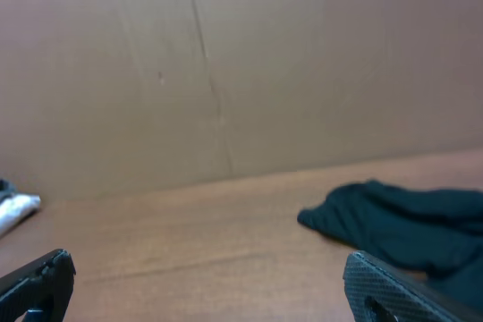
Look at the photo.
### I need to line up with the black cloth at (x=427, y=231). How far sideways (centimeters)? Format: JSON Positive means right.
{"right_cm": 26.5}

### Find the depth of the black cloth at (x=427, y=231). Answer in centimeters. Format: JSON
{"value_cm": 34.9}

